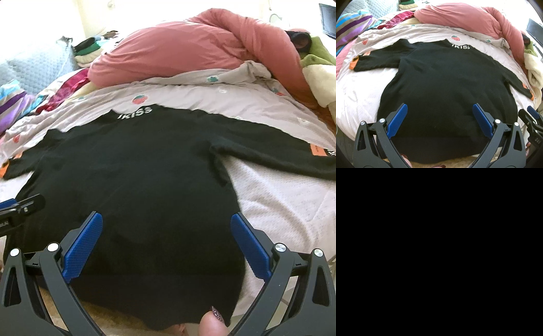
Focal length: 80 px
### I need to know if point (499, 36) is closer than 30 cm to the camera. Yes or no?
No.

### Which would the camera see as farther away: the pink duvet at (459, 20) or point (381, 66)?
pink duvet at (459, 20)

### Identify whichever of point (490, 56) and point (493, 46) lies farther from the camera.
point (493, 46)

### what is the distance from camera to point (421, 52) minus the distance to point (371, 93)
I need it in centimeters. Number only.
11.7

### Depth of point (481, 20) from the viewer in centimeters? Number only.
37.5

